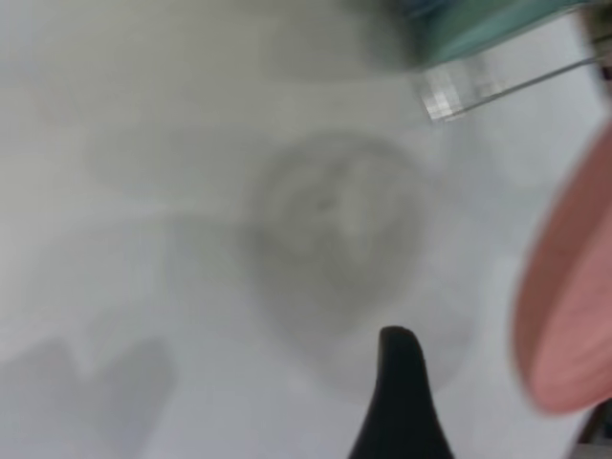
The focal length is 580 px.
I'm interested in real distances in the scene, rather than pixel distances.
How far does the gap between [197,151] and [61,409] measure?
0.388ft

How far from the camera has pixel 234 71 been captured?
0.928 feet

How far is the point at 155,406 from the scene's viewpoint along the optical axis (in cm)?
23.1

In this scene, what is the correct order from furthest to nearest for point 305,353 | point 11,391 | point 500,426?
point 500,426
point 305,353
point 11,391

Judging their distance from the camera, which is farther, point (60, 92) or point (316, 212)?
point (316, 212)

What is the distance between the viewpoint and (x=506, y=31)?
0.375 metres

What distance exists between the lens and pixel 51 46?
222mm

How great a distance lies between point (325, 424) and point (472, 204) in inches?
8.03

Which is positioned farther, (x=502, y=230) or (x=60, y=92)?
(x=502, y=230)

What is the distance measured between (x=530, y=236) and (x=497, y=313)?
0.088m

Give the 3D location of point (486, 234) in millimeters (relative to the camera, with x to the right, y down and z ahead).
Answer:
(126, -1, 428)

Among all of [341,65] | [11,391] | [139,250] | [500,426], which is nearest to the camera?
[11,391]

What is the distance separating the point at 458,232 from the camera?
1.321 feet

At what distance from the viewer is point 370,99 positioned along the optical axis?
1.162ft

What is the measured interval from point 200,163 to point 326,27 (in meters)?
0.128

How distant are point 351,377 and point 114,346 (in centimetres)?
13.4

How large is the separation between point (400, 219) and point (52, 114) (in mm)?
208

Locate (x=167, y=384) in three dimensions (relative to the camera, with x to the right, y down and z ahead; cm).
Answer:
(-5.8, 6.0, 23.6)

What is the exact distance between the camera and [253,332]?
269mm

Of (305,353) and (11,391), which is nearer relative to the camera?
(11,391)

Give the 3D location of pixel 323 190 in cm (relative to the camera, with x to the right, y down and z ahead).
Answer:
(0.6, -2.5, 31.4)

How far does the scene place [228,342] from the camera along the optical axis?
258mm

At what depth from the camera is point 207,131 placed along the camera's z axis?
0.874ft
